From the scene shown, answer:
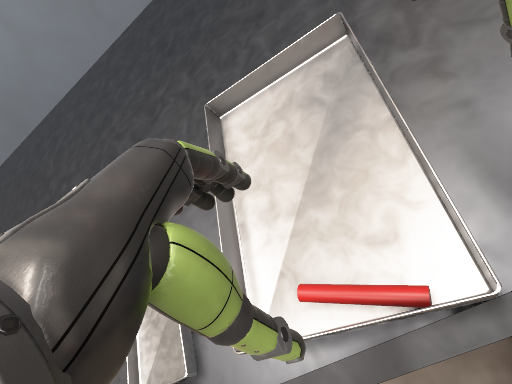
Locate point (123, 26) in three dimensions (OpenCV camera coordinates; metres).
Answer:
(-0.737, -0.921, 1.651)

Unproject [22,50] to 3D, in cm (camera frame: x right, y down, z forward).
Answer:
(-125.7, -76.2, 159.7)

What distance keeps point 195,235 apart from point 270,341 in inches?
2.53

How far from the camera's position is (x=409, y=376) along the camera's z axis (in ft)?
3.548

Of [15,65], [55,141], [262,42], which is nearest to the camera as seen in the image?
[262,42]

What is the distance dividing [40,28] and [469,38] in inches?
75.19

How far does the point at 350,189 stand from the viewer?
50.4cm

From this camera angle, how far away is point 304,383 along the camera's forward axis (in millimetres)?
431

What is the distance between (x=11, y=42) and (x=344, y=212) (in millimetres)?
1958

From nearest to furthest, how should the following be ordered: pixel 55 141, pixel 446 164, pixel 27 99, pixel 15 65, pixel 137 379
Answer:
pixel 446 164, pixel 137 379, pixel 55 141, pixel 15 65, pixel 27 99

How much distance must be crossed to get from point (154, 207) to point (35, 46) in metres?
2.052

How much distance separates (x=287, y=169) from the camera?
59.2 cm

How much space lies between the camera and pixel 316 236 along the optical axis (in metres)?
0.508

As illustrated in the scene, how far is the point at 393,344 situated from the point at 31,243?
1.433 ft

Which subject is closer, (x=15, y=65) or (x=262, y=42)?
(x=262, y=42)

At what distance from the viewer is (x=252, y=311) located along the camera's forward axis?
4.89 inches

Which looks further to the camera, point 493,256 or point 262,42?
point 262,42

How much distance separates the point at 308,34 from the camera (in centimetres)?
61.6

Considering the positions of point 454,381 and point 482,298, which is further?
point 454,381

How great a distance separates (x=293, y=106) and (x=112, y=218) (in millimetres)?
604

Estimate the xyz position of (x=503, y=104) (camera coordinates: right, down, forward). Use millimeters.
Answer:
(355, -125, 425)

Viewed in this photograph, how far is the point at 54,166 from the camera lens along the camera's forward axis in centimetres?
129.6

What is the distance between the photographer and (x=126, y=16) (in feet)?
5.309
